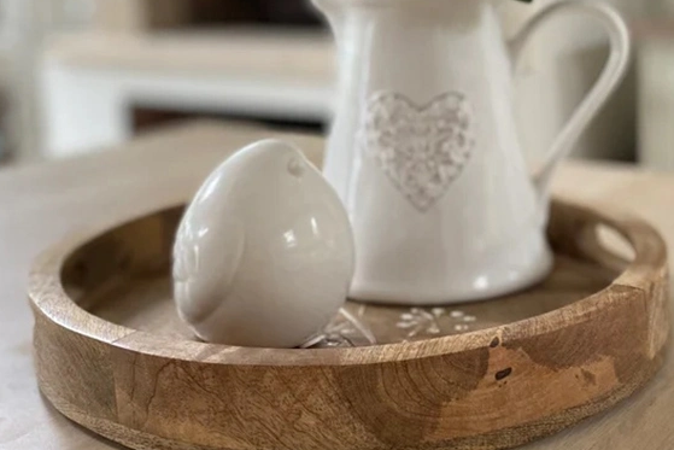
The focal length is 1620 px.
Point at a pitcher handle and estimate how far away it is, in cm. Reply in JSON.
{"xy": [597, 88], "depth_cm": 97.1}
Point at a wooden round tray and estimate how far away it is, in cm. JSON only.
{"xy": [347, 386], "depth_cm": 75.9}
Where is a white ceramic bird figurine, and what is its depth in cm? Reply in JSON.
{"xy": [262, 251], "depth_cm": 83.1}
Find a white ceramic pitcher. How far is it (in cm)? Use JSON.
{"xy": [444, 142], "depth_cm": 93.4}
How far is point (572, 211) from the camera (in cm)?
107.0
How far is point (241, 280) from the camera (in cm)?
82.9
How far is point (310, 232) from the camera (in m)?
0.844
